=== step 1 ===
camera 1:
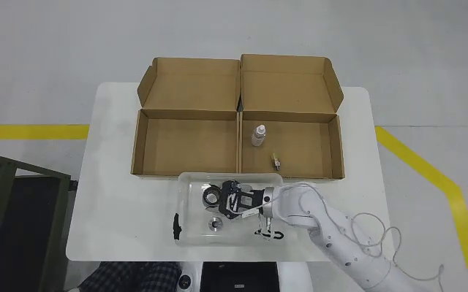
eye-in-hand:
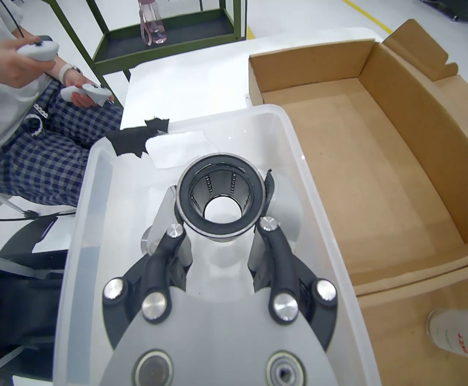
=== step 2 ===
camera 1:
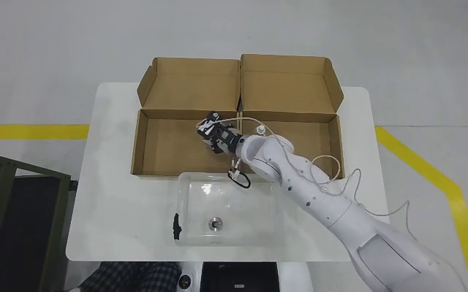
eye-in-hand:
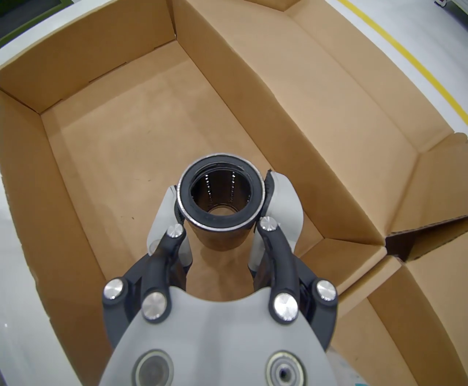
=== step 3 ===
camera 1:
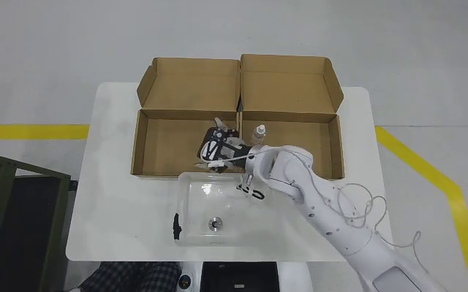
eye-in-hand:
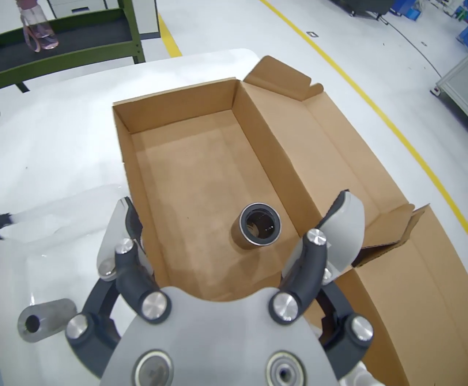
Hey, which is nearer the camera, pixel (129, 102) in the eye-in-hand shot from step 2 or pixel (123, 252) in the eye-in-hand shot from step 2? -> Pixel (123, 252) in the eye-in-hand shot from step 2.
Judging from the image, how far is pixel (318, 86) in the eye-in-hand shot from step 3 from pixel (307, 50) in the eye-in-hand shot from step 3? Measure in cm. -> About 177.8 centimeters.
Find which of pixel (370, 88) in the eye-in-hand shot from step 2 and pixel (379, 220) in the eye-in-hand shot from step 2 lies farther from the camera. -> Pixel (370, 88) in the eye-in-hand shot from step 2.
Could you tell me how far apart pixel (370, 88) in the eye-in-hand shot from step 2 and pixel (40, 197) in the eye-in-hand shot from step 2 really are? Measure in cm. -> About 41.3 centimeters.
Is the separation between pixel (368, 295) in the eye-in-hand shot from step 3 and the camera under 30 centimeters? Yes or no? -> Yes.
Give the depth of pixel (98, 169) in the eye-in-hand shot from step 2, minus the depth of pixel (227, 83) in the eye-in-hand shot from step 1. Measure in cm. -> -15.5 centimeters.
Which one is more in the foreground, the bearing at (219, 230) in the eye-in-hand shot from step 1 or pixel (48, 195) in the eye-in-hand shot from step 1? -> The bearing at (219, 230) in the eye-in-hand shot from step 1.
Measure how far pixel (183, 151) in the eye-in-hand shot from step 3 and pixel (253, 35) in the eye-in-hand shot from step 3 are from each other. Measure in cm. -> About 195.1 centimeters.
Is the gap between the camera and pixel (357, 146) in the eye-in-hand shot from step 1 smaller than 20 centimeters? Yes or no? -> No.
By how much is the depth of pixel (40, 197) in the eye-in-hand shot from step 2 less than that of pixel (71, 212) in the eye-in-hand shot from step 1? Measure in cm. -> 36.5 centimeters.
